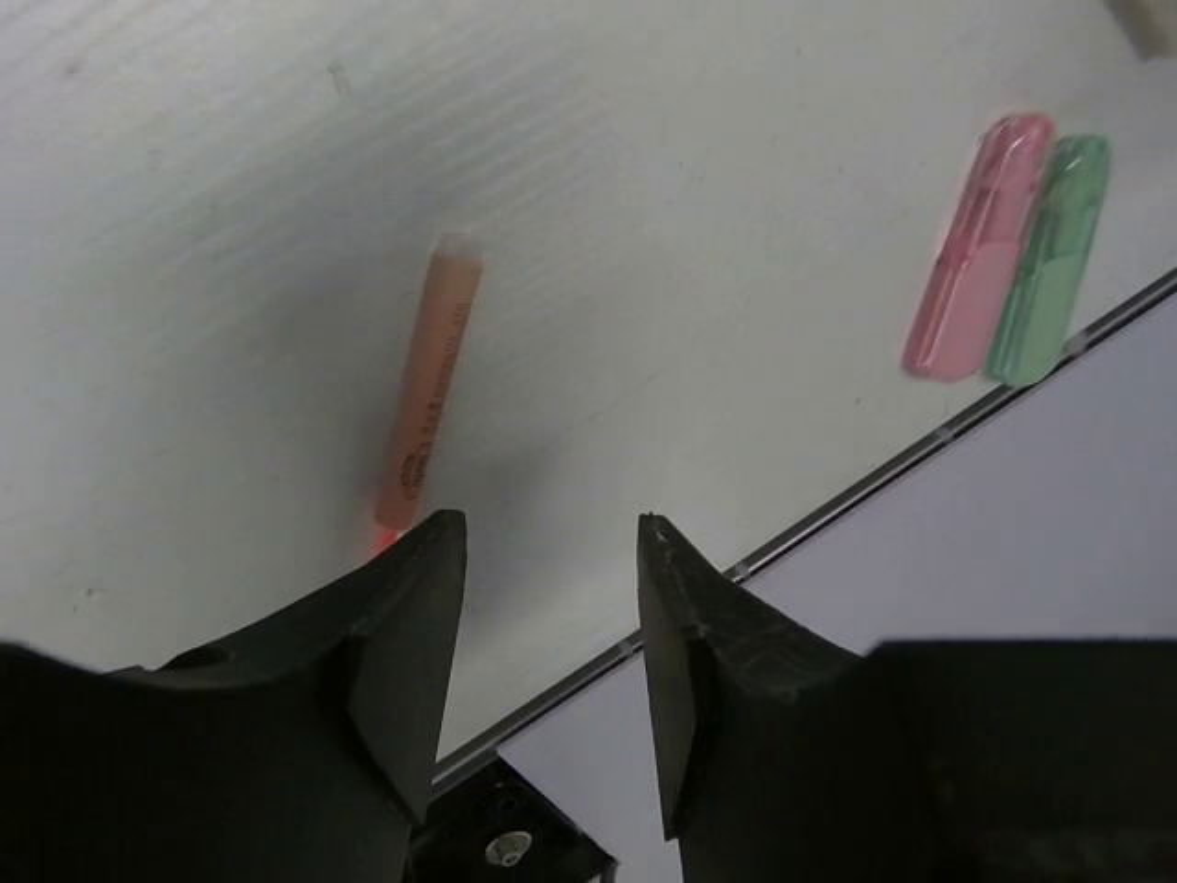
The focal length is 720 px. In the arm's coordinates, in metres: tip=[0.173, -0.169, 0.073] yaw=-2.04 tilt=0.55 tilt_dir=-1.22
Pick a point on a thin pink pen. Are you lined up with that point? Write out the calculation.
Thin pink pen: pixel (427, 405)
Spot straight below the gripper: (469, 408)
Offset right in the picture ≈ -0.011 m
Offset up in the picture ≈ 0.004 m
Picture right, in the arm's axes = (cos(yaw), sin(yaw)) = (cos(-2.04), sin(-2.04)) = (-0.452, -0.892)
Picture up, in the arm's axes = (-sin(yaw), cos(yaw)) = (0.892, -0.452)
Move = offset right * picture right + offset up * picture up = -0.011 * (-0.452, -0.892) + 0.004 * (0.892, -0.452) = (0.009, 0.008) m
Target = tip + move = (0.173, -0.169) + (0.009, 0.008) = (0.182, -0.161) m
Distance to move = sqrt(0.009^2 + 0.008^2) = 0.012 m
Lined up (within 0.02 m)? 0.012 < 0.02, so yes
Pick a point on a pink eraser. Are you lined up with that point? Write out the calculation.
Pink eraser: pixel (981, 245)
Spot straight below the gripper: (469, 408)
Offset right in the picture ≈ 0.165 m
Offset up in the picture ≈ 0.034 m
Picture right, in the arm's axes = (cos(yaw), sin(yaw)) = (cos(-2.04), sin(-2.04)) = (-0.452, -0.892)
Picture up, in the arm's axes = (-sin(yaw), cos(yaw)) = (0.892, -0.452)
Move = offset right * picture right + offset up * picture up = 0.165 * (-0.452, -0.892) + 0.034 * (0.892, -0.452) = (-0.044, -0.163) m
Target = tip + move = (0.173, -0.169) + (-0.044, -0.163) = (0.129, -0.332) m
Distance to move = sqrt((-0.044)^2 + (-0.163)^2) = 0.169 m
Lined up (within 0.02 m)? 0.169 >= 0.02, so no
